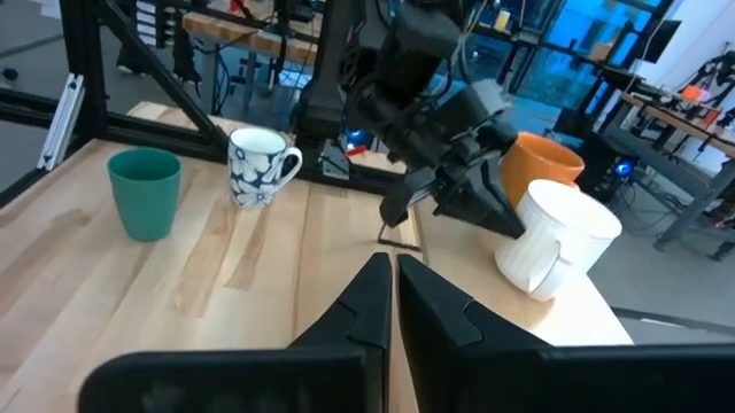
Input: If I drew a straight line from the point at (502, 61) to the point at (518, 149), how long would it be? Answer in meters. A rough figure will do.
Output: 4.59 m.
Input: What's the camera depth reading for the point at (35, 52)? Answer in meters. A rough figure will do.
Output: 2.67 m.
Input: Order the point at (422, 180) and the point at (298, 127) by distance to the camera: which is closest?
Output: The point at (422, 180).
